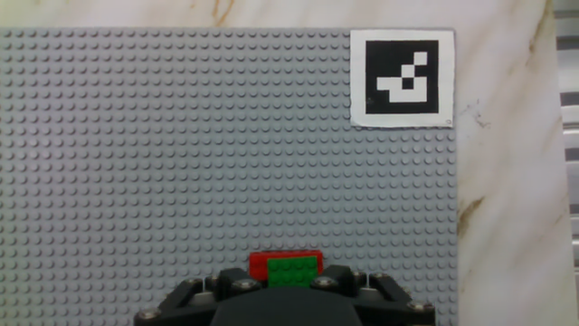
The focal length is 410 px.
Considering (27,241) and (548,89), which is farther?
(548,89)

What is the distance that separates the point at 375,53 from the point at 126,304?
24.0 cm

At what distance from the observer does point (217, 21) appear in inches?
10.89

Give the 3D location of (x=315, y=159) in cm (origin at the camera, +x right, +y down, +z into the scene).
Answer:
(1.6, 0.0, 27.9)

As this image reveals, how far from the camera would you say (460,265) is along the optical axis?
0.29 meters

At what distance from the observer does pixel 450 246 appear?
28.6 centimetres

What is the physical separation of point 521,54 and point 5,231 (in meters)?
0.37

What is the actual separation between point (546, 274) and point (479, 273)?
5.0 cm

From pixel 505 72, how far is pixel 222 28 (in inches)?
7.85

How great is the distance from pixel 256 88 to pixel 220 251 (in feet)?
0.37

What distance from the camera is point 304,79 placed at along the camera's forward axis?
28.0cm

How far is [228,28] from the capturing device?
0.28 m

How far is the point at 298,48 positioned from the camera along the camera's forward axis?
0.914 ft

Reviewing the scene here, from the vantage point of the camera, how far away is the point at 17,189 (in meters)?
0.27

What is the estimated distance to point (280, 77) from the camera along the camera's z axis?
0.28m

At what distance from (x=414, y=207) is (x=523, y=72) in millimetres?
123

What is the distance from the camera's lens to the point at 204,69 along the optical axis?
10.83 inches

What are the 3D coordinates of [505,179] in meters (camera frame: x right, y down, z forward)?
(0.150, 0.014, 0.290)

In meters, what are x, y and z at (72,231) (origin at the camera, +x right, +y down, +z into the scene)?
(-0.145, 0.048, 0.272)
